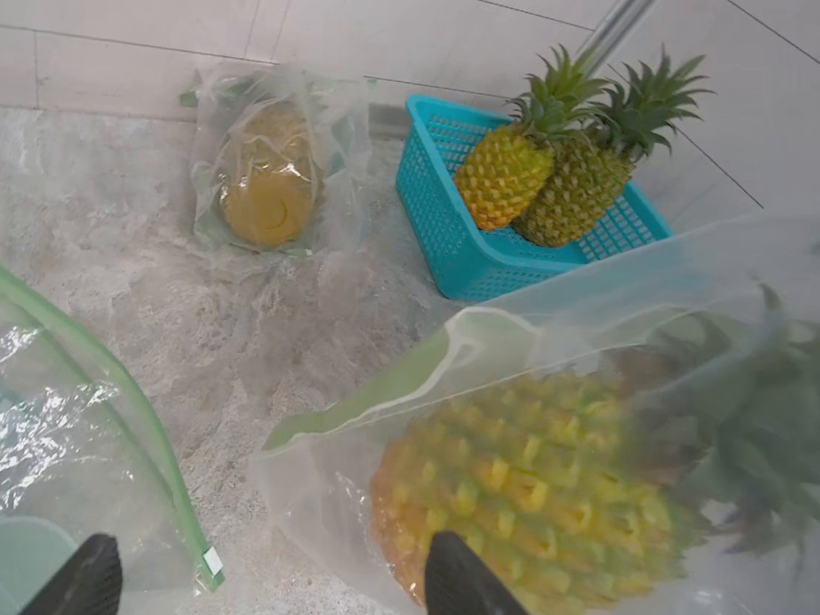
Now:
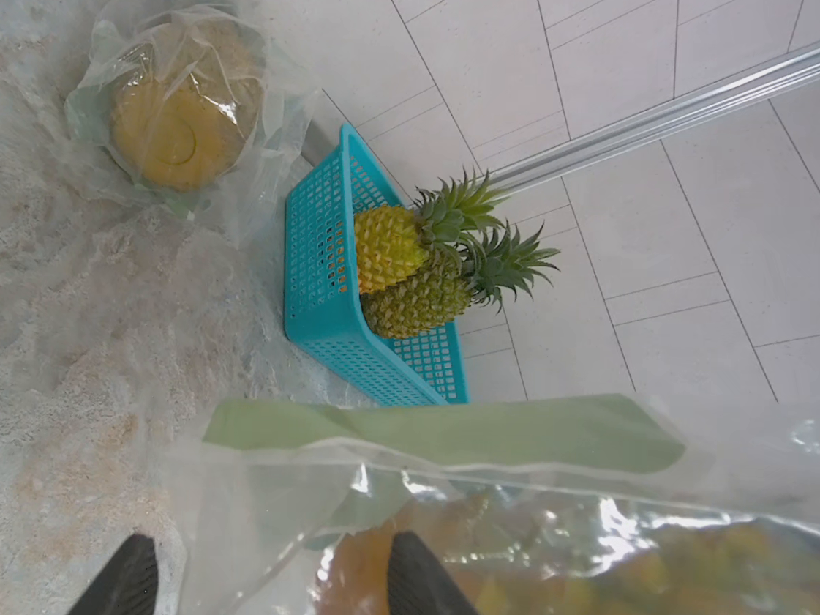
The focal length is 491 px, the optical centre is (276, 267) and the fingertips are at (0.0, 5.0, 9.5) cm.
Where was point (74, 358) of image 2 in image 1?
[273, 389]
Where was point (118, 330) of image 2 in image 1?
[296, 357]
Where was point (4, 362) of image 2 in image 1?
[231, 409]
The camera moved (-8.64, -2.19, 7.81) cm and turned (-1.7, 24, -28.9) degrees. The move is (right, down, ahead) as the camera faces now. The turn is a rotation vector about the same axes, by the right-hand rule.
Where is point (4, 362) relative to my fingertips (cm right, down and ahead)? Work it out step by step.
Same point in image 1: (231, 409)
Lens distortion: small, but non-square pixels can throw off triangulation
Estimated depth ≈ 26.9 cm
Right of the camera ≈ -14.9 cm
Down from the camera ≈ 4.8 cm
Offset = (right, down, depth) − fingertips = (-14.9, 4.8, 26.9) − (0.0, 5.0, 9.5) = (-14.9, -0.2, 17.4) cm
Between the fingers? no
